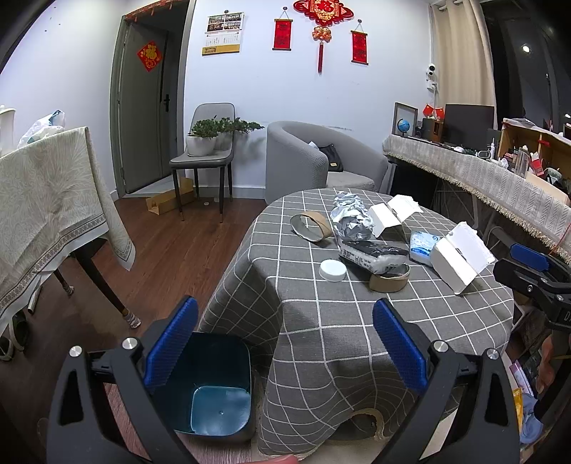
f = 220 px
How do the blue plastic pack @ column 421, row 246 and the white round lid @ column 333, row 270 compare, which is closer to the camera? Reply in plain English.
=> Between the blue plastic pack @ column 421, row 246 and the white round lid @ column 333, row 270, the one that comes first in depth is the white round lid.
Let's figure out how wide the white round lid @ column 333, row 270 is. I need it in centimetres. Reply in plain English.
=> The width across the white round lid @ column 333, row 270 works out to 3.1 centimetres.
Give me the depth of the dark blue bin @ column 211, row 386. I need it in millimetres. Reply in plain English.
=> The dark blue bin @ column 211, row 386 sits 522 millimetres from the camera.
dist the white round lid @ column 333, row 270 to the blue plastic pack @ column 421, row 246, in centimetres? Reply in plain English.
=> The actual distance between the white round lid @ column 333, row 270 and the blue plastic pack @ column 421, row 246 is close to 15.5 centimetres.
